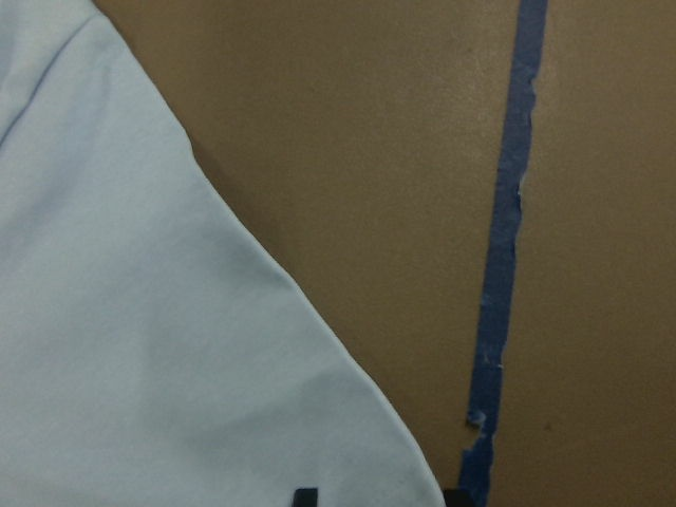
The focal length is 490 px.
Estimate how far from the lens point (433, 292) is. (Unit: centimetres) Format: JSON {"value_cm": 16.5}
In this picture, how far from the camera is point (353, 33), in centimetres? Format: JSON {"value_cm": 18.0}
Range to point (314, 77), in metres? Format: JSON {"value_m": 0.179}
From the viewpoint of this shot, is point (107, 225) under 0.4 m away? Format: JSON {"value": true}
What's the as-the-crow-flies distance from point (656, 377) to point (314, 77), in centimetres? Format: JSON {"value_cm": 15.4}
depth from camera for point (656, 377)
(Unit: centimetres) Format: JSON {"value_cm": 15.6}
